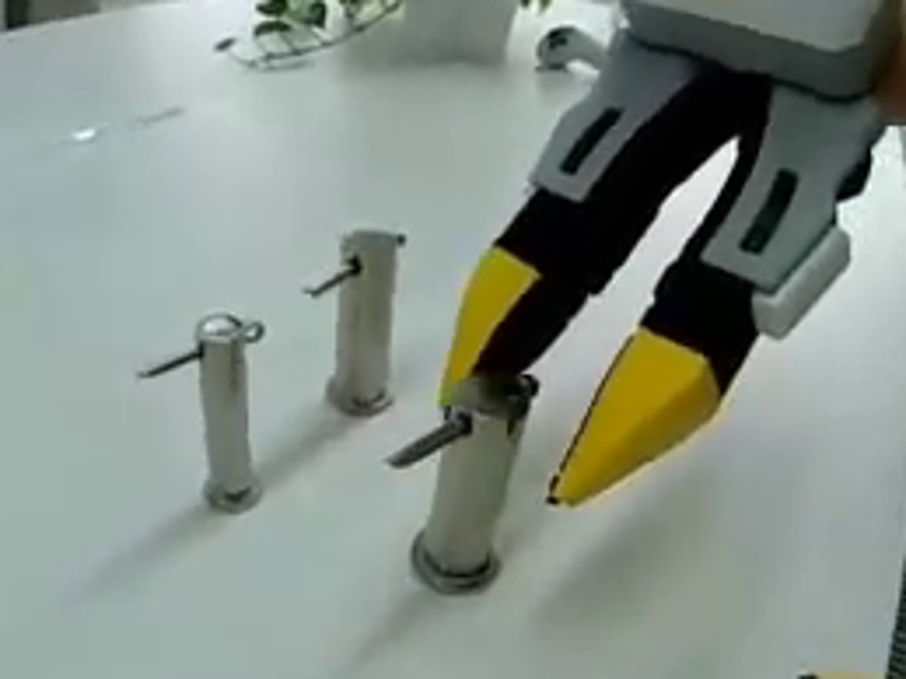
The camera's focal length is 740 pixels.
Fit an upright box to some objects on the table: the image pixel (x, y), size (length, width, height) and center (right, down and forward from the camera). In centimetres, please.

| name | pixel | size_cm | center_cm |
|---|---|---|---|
| silver metal cylinder | [456, 551] | [3.5, 1.8, 6.3] | [0.1, 4.3, 19.8] |

